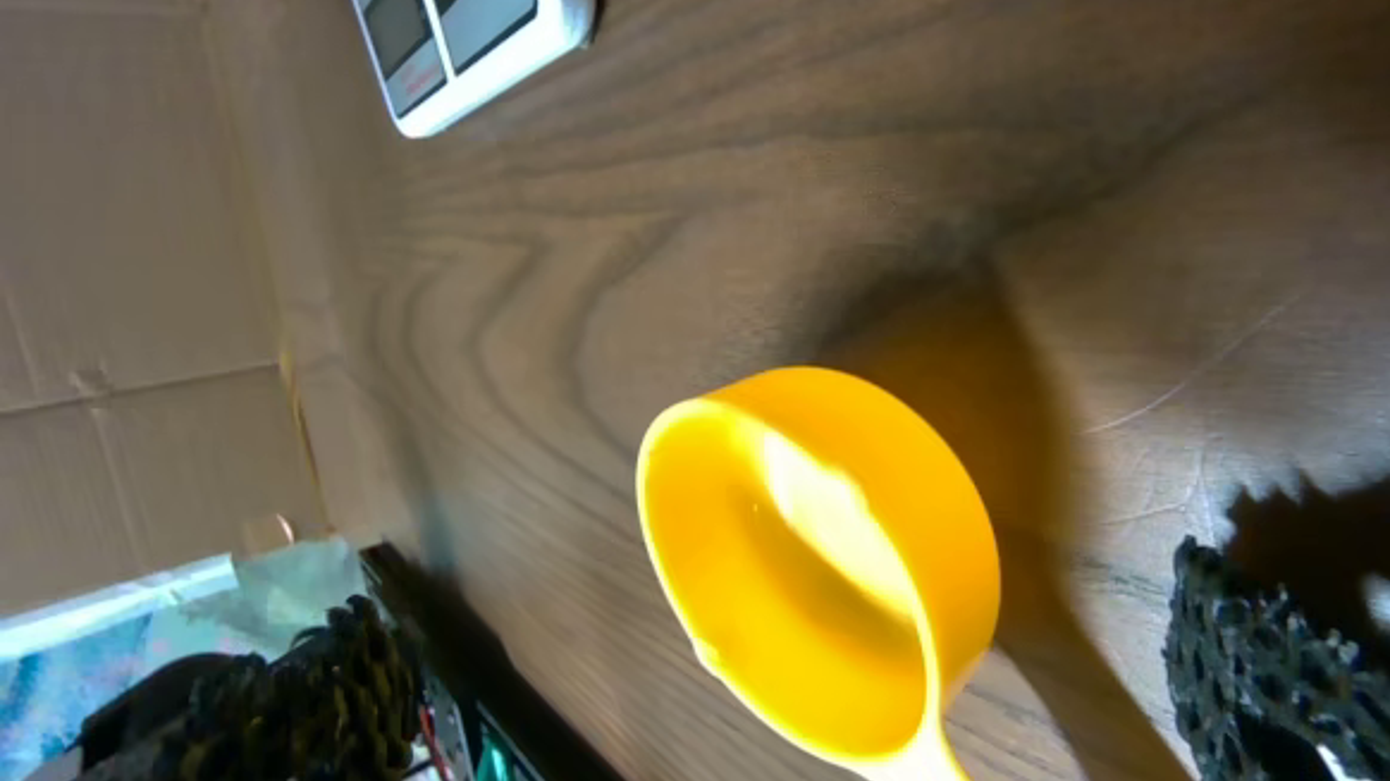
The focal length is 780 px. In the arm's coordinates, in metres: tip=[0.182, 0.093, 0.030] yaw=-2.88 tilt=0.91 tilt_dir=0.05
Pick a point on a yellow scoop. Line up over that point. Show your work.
Yellow scoop: pixel (815, 514)
Going straight down, the gripper lands at: (997, 544)
Error right in the image ~ -0.035 m
Error up in the image ~ -0.005 m, ignoring height (the point only appears above the landing spot because of the viewpoint)
Image right, in the arm's axes = (cos(yaw), sin(yaw)) = (cos(-2.88), sin(-2.88)) = (-0.966, -0.259)
Image up, in the arm's axes = (-sin(yaw), cos(yaw)) = (0.259, -0.966)
Move = error right * image right + error up * image up = -0.035 * (-0.966, -0.259) + (-0.005) * (0.259, -0.966) = (0.033, 0.014) m
Target = tip + move = (0.182, 0.093) + (0.033, 0.014) = (0.215, 0.107) m
Length of the move = sqrt(0.033**2 + 0.014**2) = 0.036 m
Lined up to begin with (within 0.02 m)? 0.036 >= 0.02, so no
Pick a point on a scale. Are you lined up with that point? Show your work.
Scale: pixel (474, 13)
Going straight down, the gripper lands at: (997, 544)
Error right in the image ~ -0.160 m
Error up in the image ~ 0.099 m
Image right, in the arm's axes = (cos(yaw), sin(yaw)) = (cos(-2.88), sin(-2.88)) = (-0.966, -0.259)
Image up, in the arm's axes = (-sin(yaw), cos(yaw)) = (0.259, -0.966)
Move = error right * image right + error up * image up = -0.160 * (-0.966, -0.259) + 0.099 * (0.259, -0.966) = (0.180, -0.054) m
Target = tip + move = (0.182, 0.093) + (0.180, -0.054) = (0.362, 0.039) m
Length of the move = sqrt(0.180**2 + (-0.054)**2) = 0.188 m
Lined up (within 0.02 m)? 0.188 >= 0.02, so no
